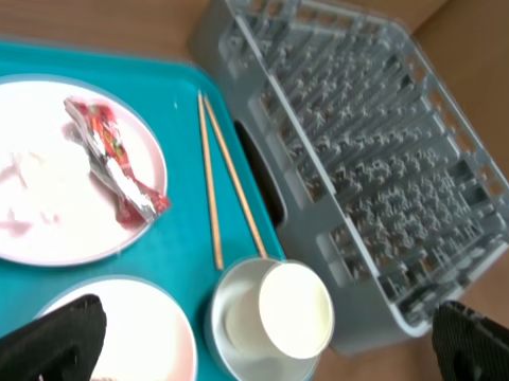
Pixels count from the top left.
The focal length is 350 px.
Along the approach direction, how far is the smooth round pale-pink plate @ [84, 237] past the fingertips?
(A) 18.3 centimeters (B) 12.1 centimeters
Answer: (A) 18.3 centimeters
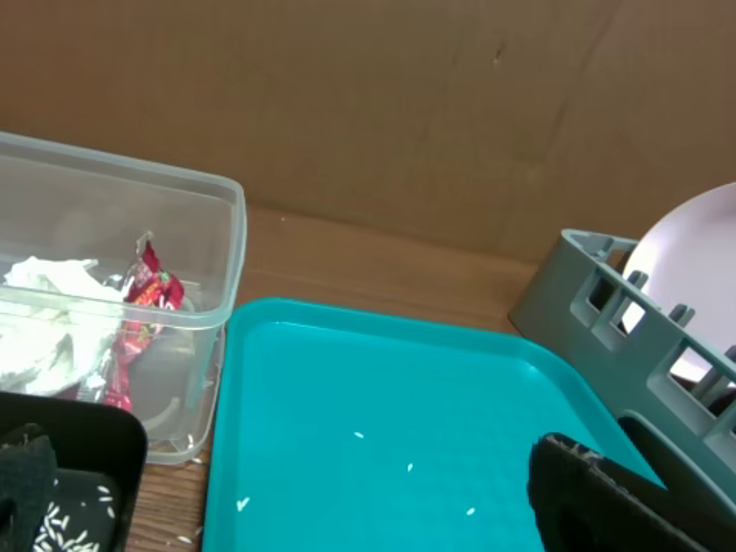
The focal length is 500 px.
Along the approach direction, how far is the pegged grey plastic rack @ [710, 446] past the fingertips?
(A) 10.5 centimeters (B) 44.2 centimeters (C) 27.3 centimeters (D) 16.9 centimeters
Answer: (D) 16.9 centimeters
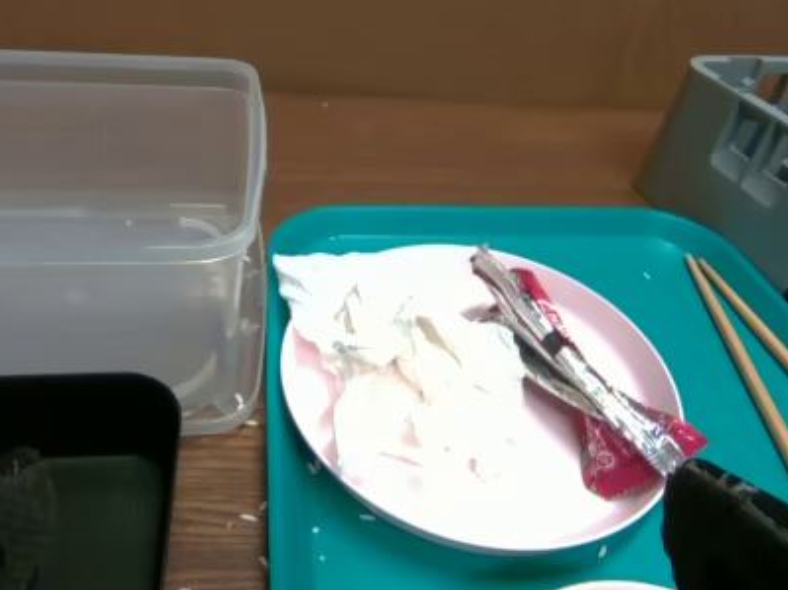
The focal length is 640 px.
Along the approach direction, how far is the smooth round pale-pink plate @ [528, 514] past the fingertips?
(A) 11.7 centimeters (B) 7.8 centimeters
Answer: (A) 11.7 centimeters
